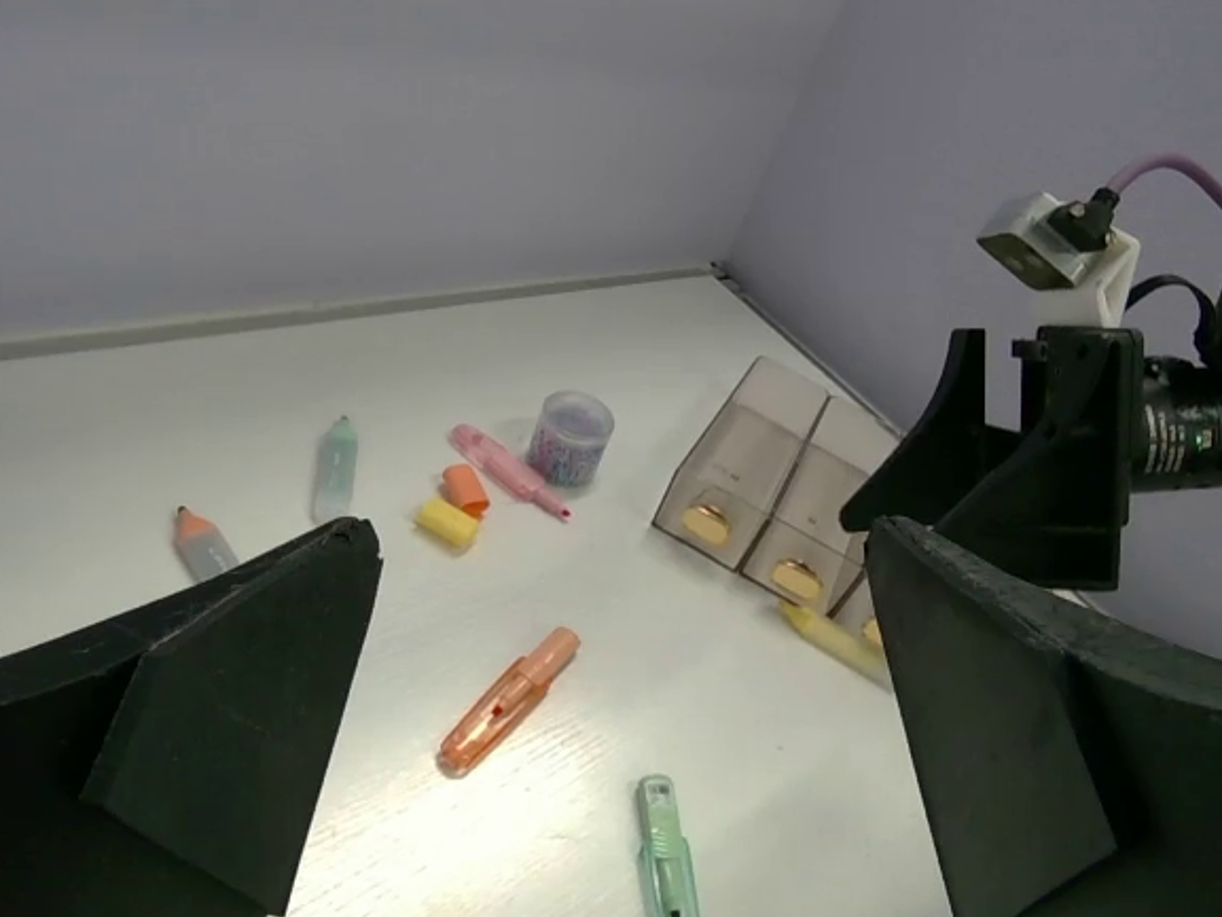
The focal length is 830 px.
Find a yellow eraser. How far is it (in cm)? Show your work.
Location: (450, 524)
Endpoints: (424, 509), (474, 538)
Apparent span = √((474 - 424)² + (538 - 509)²) = 58 px
Physical span ≈ 4.0 cm
Distance from the camera = focal length × physical span / apparent span = 830 × 4.0 / 58 = 57.2 cm
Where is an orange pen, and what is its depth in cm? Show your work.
Location: (526, 682)
Endpoints: (444, 771), (572, 632)
Apparent span = √((572 - 444)² + (771 - 632)²) = 189 px
Physical span ≈ 11.6 cm
Distance from the camera = focal length × physical span / apparent span = 830 × 11.6 / 189 = 50.9 cm
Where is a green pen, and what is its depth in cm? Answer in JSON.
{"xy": [668, 862], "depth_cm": 45.8}
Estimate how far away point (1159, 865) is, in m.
0.067
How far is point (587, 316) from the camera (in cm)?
85.9
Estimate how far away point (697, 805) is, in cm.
49.2
